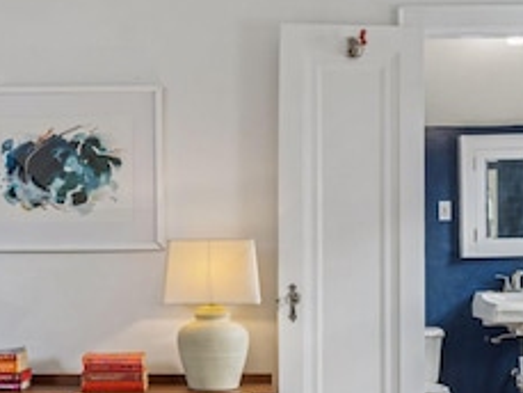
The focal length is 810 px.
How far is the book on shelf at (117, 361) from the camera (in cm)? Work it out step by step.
Endpoints: (81, 361), (146, 361)
True span ≈ 25.4 cm
Apparent span = 146 - 81 = 65 px
Depth = focal length * true span / apparent span = 810 * 25.4 / 65 = 316.5 cm
